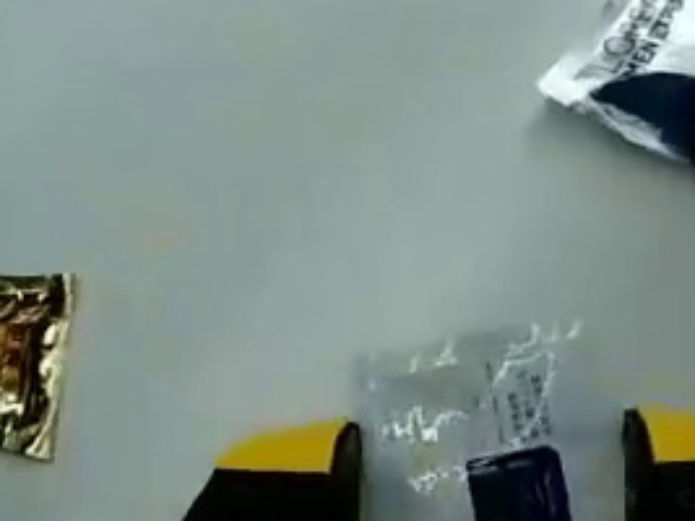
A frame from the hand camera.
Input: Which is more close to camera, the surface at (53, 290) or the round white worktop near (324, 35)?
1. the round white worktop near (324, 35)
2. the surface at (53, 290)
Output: 2.
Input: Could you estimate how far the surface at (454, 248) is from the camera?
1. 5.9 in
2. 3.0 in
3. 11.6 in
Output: 1.
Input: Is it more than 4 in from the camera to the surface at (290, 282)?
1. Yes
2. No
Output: 1.
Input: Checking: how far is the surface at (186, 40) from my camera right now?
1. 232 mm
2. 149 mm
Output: 1.
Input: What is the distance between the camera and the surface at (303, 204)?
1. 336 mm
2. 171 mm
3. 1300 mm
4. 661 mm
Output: 2.
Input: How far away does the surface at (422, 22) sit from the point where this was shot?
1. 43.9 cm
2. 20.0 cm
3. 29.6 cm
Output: 2.
